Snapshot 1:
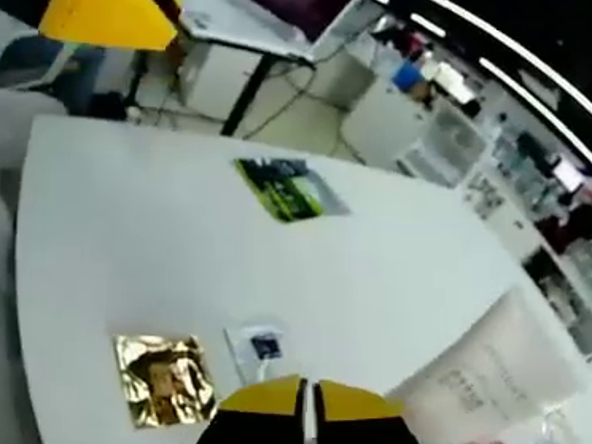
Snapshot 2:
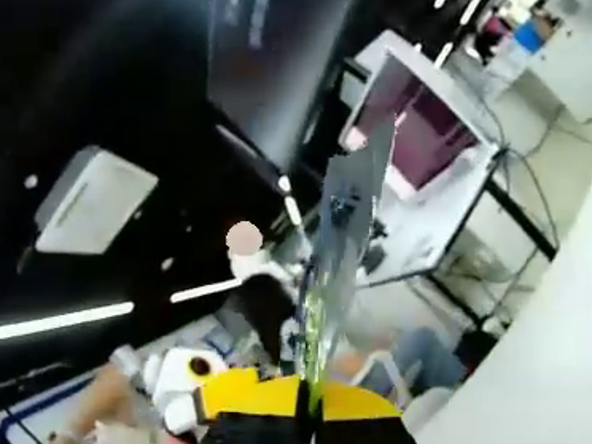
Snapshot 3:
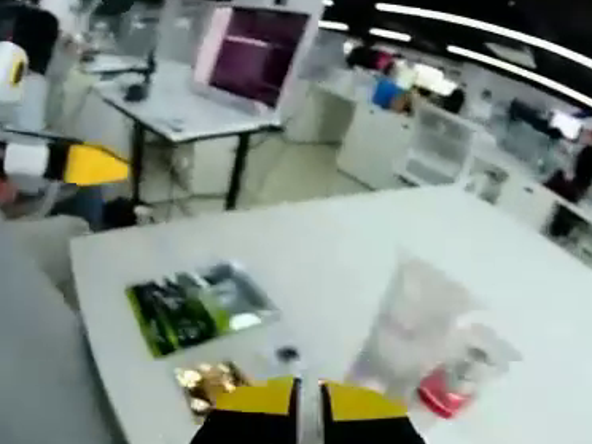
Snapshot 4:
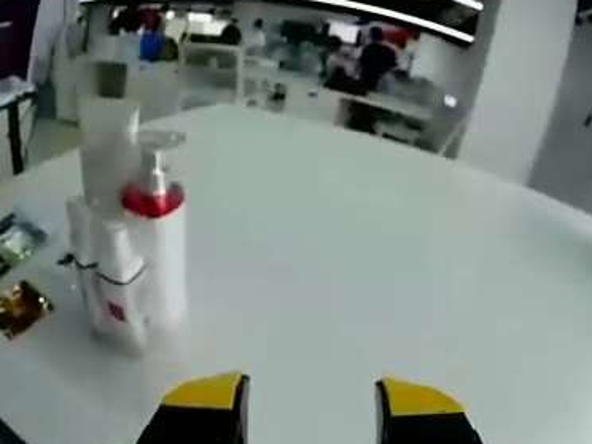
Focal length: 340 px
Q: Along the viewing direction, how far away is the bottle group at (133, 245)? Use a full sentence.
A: As far as I can tell, the bottle group at (133, 245) is 0.209 m from the camera.
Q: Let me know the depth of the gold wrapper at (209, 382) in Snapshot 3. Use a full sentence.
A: The depth of the gold wrapper at (209, 382) in Snapshot 3 is 0.287 m.
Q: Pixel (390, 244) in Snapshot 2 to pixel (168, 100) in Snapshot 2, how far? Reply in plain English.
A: Straight-line distance, pixel (390, 244) in Snapshot 2 to pixel (168, 100) in Snapshot 2: 2.514 m.
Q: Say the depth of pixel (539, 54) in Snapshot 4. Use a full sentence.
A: In camera coordinates, pixel (539, 54) in Snapshot 4 has a depth of 2.003 m.
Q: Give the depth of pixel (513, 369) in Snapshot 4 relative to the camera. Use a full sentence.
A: Looking through the camera, pixel (513, 369) in Snapshot 4 is about 0.289 m away.
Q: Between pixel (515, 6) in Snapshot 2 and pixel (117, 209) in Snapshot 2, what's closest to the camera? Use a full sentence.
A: Comparing pixel (515, 6) in Snapshot 2 and pixel (117, 209) in Snapshot 2, the smaller distance from the camera belongs to pixel (117, 209) in Snapshot 2.
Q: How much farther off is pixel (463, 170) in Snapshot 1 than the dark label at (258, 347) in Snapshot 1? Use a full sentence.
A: The depth gap between the dark label at (258, 347) in Snapshot 1 and the farther pixel (463, 170) in Snapshot 1 is 1.545 m.
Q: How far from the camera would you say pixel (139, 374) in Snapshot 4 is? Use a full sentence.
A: Pixel (139, 374) in Snapshot 4 has a depth from the camera of 0.229 m.
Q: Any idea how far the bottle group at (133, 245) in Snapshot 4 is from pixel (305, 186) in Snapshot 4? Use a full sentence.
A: The Euclidean distance from the bottle group at (133, 245) in Snapshot 4 to pixel (305, 186) in Snapshot 4 measures 0.433 m.
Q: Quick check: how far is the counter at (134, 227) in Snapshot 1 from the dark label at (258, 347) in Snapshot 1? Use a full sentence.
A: The dark label at (258, 347) in Snapshot 1 lies at a distance from the counter at (134, 227) in Snapshot 1 of about 0.150 m.
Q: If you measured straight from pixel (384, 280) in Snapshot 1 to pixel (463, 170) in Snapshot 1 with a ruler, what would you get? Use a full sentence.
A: The vector from pixel (384, 280) in Snapshot 1 to pixel (463, 170) in Snapshot 1 has a length of 1.673 m.
